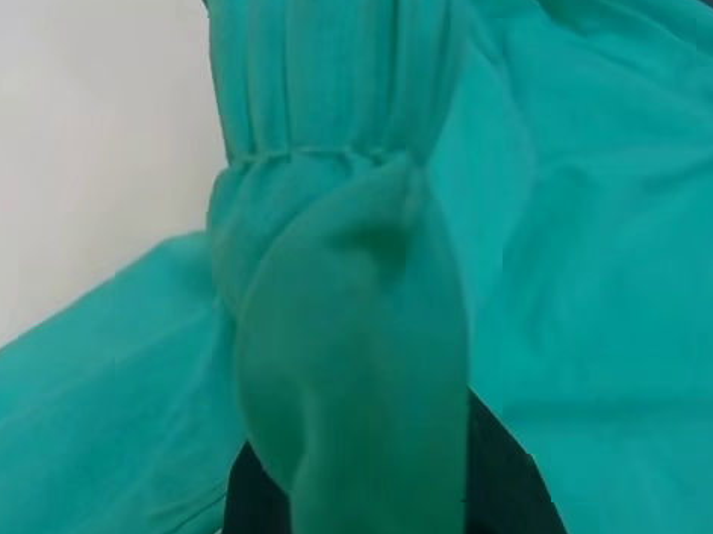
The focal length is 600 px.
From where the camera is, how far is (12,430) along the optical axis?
13.0cm

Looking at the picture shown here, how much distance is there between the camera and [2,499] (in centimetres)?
12.3

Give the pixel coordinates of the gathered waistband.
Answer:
[333, 86]

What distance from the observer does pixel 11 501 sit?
0.12 metres

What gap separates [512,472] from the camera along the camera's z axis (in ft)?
0.23
